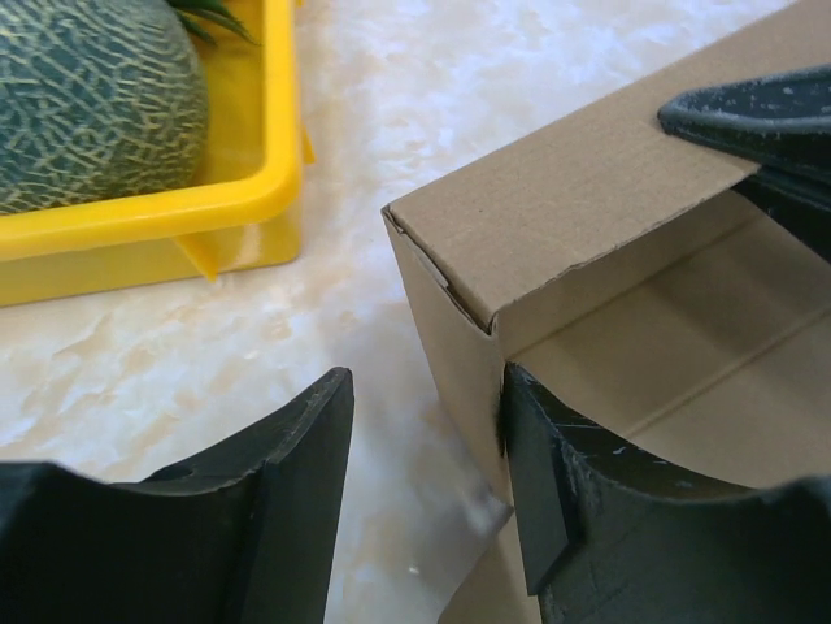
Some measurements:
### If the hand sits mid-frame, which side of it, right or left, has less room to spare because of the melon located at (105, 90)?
Left

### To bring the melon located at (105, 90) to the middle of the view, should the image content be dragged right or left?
Right

